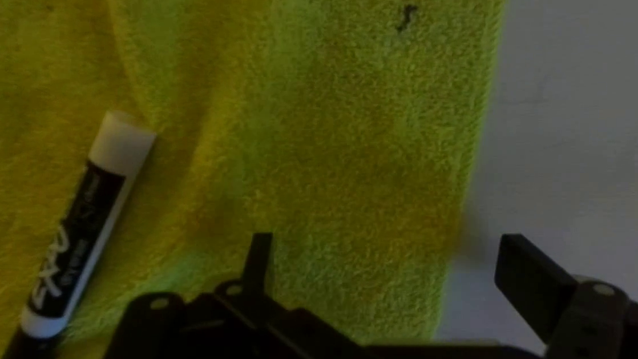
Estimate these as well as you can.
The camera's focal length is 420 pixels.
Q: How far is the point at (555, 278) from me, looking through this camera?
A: 119 millimeters or so.
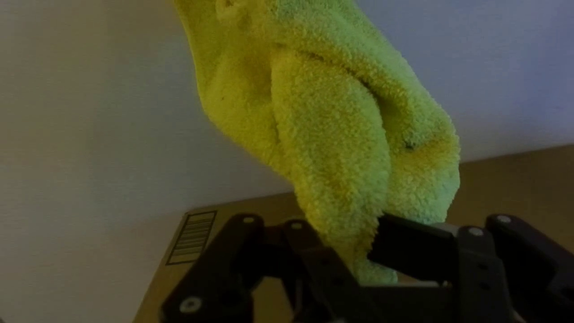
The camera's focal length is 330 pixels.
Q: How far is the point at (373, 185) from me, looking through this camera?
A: 136 millimeters or so.
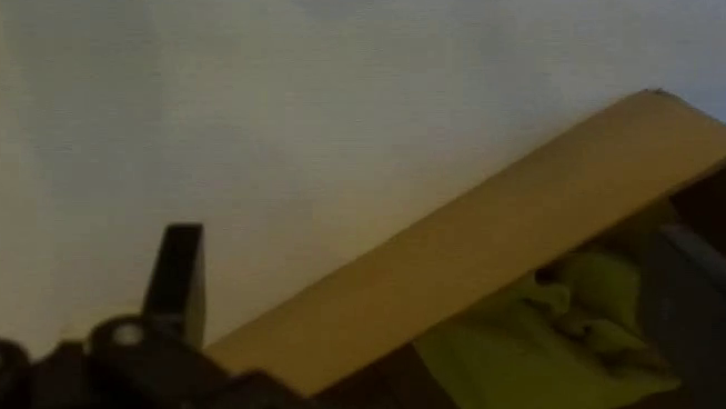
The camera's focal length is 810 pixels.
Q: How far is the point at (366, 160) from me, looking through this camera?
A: 631 millimeters or so.
